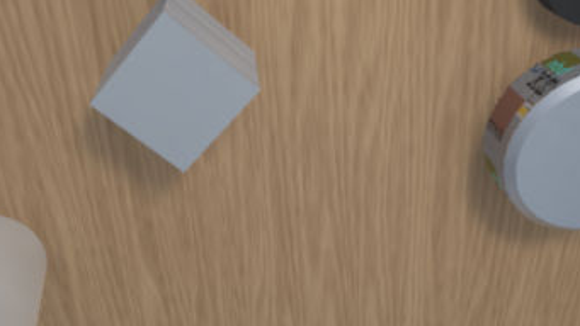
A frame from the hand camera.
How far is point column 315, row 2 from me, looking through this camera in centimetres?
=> 29.7 centimeters.
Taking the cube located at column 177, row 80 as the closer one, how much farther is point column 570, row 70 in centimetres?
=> 4.5 centimeters.
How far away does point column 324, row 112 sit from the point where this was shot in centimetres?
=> 32.3 centimeters.
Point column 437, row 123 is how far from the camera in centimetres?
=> 33.2 centimeters.
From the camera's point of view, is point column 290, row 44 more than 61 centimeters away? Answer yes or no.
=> No.
